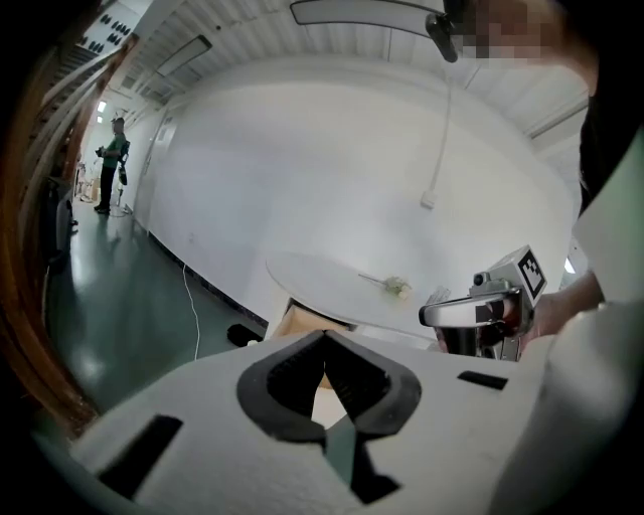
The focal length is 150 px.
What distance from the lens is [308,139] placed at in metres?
0.917

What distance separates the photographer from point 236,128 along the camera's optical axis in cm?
102.1

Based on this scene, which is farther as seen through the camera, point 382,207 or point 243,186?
point 243,186

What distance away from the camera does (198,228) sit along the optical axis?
1199mm

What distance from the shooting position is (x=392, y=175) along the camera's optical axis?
0.839 meters

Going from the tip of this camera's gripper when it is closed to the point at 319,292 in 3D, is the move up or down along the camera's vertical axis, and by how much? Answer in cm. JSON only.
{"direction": "down", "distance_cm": 5.1}

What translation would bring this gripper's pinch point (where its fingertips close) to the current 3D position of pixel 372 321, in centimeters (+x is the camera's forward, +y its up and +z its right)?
(26.2, -12.0, 12.4)

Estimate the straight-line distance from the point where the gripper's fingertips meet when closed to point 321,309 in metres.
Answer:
0.252

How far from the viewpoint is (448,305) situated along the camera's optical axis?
0.143 meters

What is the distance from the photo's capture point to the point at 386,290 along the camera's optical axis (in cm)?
75.6

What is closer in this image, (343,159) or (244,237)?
(343,159)

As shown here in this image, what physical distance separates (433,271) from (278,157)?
1.325 meters

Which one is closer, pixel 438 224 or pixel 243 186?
pixel 438 224

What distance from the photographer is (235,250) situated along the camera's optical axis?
1121mm

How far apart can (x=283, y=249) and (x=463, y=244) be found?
4.011 feet

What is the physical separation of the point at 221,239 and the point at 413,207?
1455 millimetres

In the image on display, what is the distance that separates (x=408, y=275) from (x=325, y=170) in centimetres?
86.1

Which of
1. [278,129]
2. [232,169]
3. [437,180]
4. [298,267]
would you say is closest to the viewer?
[298,267]

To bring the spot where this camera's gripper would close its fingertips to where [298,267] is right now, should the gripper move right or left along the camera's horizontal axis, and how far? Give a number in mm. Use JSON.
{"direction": "left", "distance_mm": 101}

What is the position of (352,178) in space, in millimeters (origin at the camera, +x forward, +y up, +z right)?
(892, 492, 190)

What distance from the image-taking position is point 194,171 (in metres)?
1.162

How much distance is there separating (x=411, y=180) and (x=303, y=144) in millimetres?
768

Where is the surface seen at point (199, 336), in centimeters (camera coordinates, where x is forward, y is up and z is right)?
(78.9, -54.7, -83.2)

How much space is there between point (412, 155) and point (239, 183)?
126.9 cm

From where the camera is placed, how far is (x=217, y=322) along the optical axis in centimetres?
97.6

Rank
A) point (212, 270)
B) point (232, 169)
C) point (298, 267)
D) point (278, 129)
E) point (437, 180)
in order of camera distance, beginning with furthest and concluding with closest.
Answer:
point (212, 270)
point (232, 169)
point (278, 129)
point (437, 180)
point (298, 267)

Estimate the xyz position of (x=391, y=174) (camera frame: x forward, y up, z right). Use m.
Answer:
(0.839, 0.513, 0.434)
